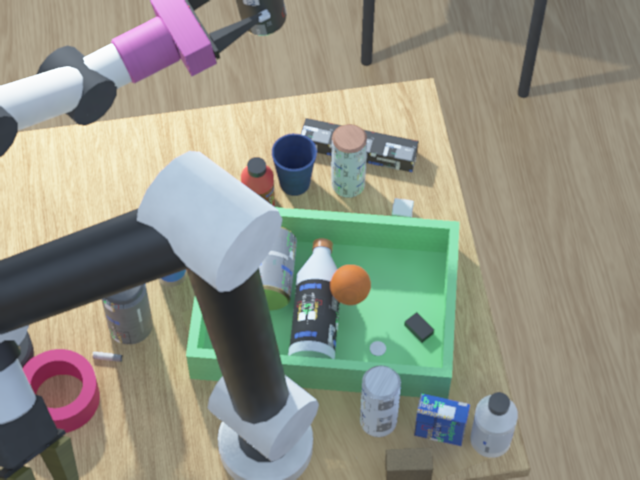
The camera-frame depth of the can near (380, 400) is 2.14 metres.
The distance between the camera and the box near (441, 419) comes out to 2.19 metres.
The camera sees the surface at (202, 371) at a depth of 2.28 metres.
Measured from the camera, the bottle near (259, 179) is 2.38 metres away.
